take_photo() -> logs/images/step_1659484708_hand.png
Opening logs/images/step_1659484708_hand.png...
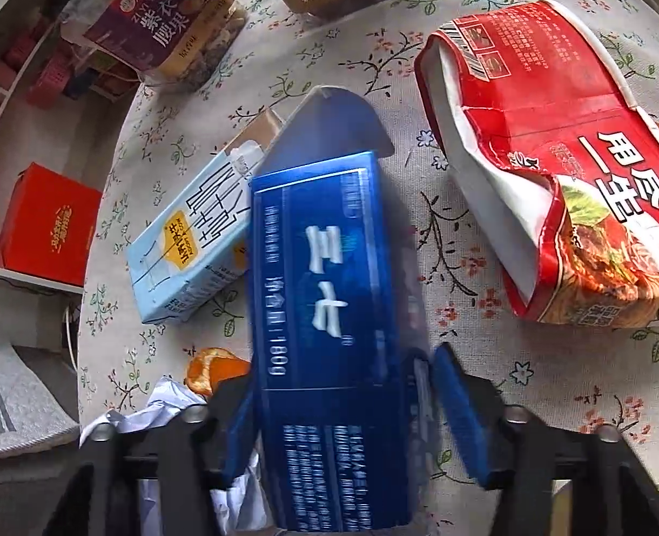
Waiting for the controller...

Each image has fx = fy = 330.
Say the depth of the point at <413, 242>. approximately 13.5 cm
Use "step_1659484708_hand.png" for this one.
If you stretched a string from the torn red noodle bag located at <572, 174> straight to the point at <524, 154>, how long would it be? approximately 1.7 cm
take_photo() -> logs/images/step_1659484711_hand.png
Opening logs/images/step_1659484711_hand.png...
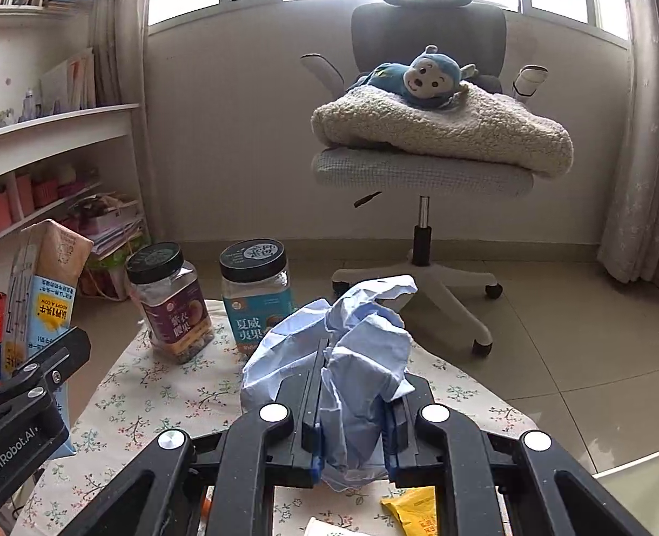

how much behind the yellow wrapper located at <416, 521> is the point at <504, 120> approximately 28.2 cm
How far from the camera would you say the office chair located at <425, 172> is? approximately 59.9 cm
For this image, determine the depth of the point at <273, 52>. approximately 105.3 cm
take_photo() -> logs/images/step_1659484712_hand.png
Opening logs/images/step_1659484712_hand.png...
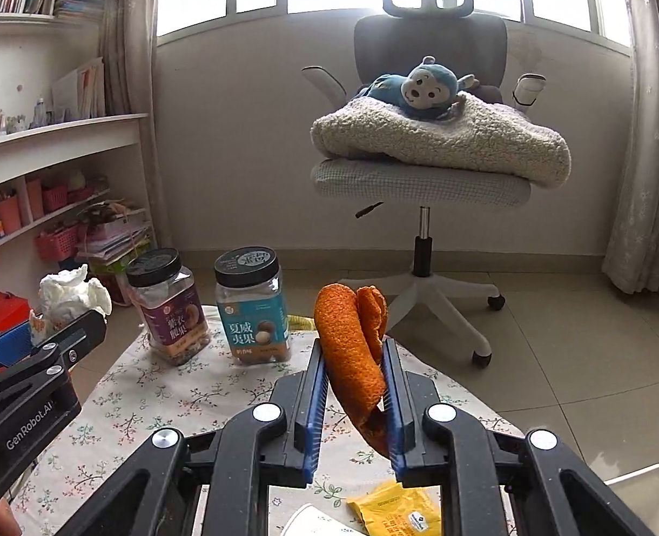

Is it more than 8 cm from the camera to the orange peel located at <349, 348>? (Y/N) Y
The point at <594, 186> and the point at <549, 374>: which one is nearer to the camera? the point at <549, 374>
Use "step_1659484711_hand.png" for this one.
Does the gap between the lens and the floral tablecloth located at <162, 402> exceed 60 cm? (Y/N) N
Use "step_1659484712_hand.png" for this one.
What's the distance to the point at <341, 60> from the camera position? approximately 106.8 cm
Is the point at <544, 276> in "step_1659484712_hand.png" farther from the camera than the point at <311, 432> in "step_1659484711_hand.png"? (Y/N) Y
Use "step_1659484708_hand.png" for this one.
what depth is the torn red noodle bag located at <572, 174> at approximately 7.7 cm
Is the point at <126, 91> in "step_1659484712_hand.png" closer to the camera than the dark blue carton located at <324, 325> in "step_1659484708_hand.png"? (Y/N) N
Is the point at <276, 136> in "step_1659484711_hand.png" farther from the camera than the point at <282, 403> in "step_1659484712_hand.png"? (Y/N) Y
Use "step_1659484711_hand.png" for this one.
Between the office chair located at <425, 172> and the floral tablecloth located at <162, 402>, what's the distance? approximately 59.4 cm
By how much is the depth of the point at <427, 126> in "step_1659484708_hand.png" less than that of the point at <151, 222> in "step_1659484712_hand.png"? 116.7 cm
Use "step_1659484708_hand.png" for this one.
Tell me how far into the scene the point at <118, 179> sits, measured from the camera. approximately 26.6 cm
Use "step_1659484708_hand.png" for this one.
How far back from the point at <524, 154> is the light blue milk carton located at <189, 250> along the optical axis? approximately 6.7 cm
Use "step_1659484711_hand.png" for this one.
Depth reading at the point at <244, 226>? approximately 138.0 cm
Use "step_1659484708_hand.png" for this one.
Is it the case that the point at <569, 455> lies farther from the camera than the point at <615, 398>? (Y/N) N
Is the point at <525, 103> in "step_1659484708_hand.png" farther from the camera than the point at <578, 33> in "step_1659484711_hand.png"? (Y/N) N
